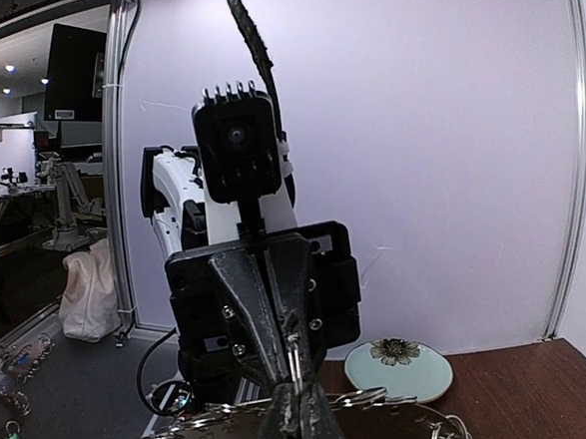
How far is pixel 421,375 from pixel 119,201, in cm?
67.6
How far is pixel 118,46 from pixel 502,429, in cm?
96.9
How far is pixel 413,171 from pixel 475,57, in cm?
27.0
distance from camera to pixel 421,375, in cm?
53.8
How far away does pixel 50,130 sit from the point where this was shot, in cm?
360.1
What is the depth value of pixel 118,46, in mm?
558
